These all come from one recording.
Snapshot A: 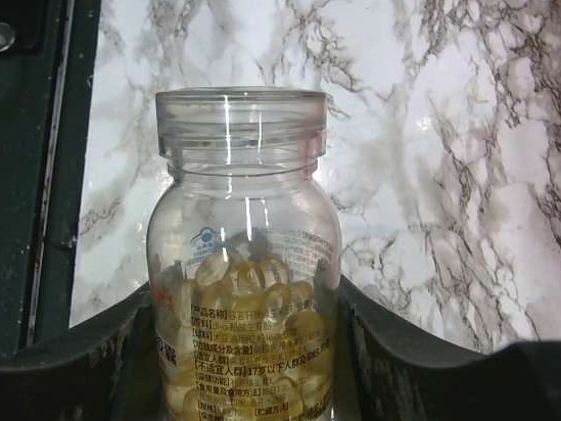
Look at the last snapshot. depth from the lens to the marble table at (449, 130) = 33.4 centimetres.
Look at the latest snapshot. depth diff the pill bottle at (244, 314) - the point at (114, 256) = -21.3 centimetres.
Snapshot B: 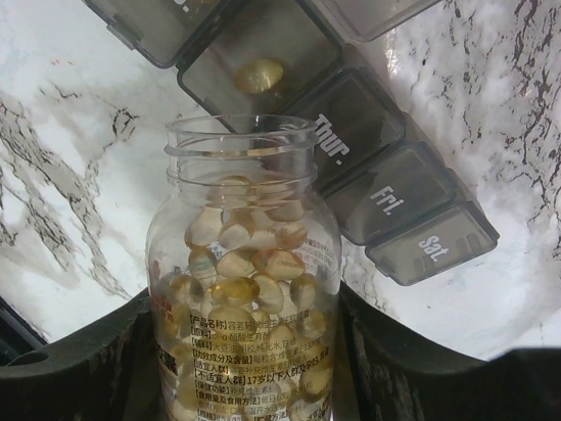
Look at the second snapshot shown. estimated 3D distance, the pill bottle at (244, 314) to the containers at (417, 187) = 6.9 centimetres.
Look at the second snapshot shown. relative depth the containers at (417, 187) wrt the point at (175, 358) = 3.1 centimetres.
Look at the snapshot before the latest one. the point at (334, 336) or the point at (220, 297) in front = The point at (220, 297).
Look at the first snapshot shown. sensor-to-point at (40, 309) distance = 29.5 centimetres.
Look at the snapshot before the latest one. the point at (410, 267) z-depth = 30.4 centimetres.
